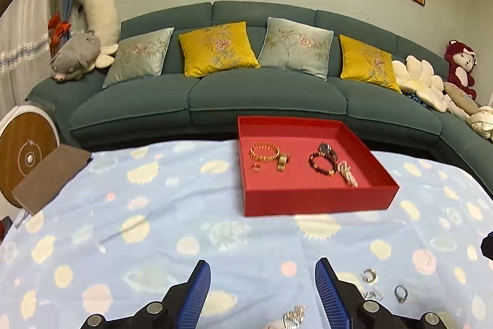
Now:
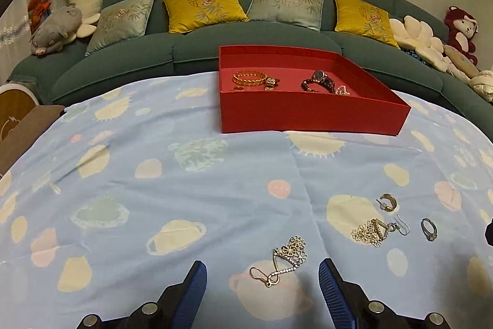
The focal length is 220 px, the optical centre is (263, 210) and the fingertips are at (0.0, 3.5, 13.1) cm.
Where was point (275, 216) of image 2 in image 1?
[285, 290]
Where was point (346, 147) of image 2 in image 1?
[341, 230]
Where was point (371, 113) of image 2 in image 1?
[365, 196]
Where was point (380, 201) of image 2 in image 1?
[363, 275]
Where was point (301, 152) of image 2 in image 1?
[305, 236]
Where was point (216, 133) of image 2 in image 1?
[240, 216]
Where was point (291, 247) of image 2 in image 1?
[295, 312]
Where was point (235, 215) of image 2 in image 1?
[258, 289]
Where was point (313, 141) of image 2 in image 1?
[316, 227]
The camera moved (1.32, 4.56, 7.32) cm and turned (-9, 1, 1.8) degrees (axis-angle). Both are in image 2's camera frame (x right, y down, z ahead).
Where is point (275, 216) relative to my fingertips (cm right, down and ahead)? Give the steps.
Match in image 1: (285, 290)
Lens distortion: too large to triangulate
Depth ≈ 16.8 cm
Right of the camera = (x - centre x) * depth / focal length = (275 - 263) * 16.8 / 220 = 0.9 cm
Down from the camera = (y - centre y) * depth / focal length = (216 - 210) * 16.8 / 220 = 0.5 cm
Offset = (right, down, depth) - fingertips = (0.9, 0.5, 16.8) - (0.0, 3.5, 13.1) = (0.9, -3.0, 3.7) cm
Between the fingers? no
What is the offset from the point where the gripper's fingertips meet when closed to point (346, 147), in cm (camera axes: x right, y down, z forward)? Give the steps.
Match in image 1: (341, 230)
Lens distortion: too large to triangulate
Depth ≈ 21.5 cm
Right of the camera ≈ 8.7 cm
Down from the camera ≈ -6.6 cm
Offset = (right, down, depth) - fingertips = (8.7, -6.6, 21.5) - (0.0, 3.5, 13.1) = (8.7, -10.1, 8.4) cm
Between the fingers? no
